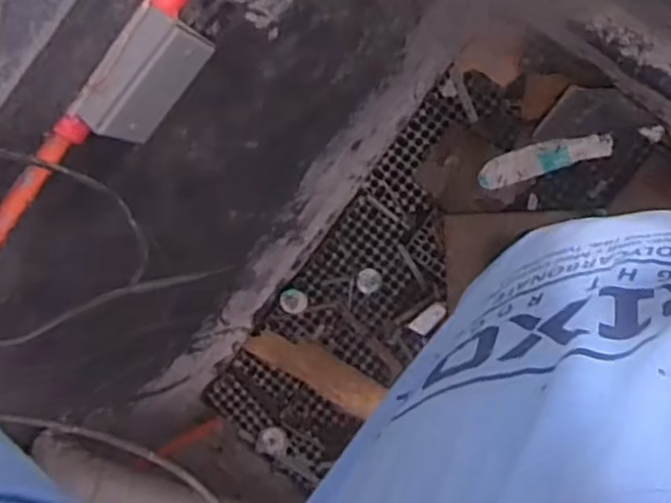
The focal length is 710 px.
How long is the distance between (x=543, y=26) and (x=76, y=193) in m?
0.908

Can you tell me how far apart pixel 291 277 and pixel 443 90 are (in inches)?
21.58

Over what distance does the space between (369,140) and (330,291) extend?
38.3 centimetres

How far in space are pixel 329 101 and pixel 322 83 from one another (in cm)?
6.9

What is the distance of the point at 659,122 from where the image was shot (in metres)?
1.407

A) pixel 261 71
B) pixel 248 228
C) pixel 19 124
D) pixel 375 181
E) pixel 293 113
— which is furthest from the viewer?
pixel 375 181

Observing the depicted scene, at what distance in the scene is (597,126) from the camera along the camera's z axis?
145.6 cm

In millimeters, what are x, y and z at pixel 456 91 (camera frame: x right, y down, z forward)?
(269, -358, 1556)

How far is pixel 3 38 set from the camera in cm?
58.8

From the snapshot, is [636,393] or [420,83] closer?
[636,393]

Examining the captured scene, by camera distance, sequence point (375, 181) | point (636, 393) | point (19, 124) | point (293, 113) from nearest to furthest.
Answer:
point (636, 393), point (19, 124), point (293, 113), point (375, 181)

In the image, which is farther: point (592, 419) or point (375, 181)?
point (375, 181)

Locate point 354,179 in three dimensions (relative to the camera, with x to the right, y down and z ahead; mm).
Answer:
(43, -158, 1569)

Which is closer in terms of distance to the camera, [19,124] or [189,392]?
[19,124]

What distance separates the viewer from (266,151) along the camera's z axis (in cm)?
110.7

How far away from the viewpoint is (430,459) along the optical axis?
29.3 cm

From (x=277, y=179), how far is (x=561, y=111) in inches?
25.52

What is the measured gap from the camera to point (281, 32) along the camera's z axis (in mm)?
888

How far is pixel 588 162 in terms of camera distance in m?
1.475

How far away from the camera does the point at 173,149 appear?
899mm

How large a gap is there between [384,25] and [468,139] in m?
0.485

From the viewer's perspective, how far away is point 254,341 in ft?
5.602

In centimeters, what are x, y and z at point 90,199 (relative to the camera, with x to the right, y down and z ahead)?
(-27.3, -6.0, 85.9)
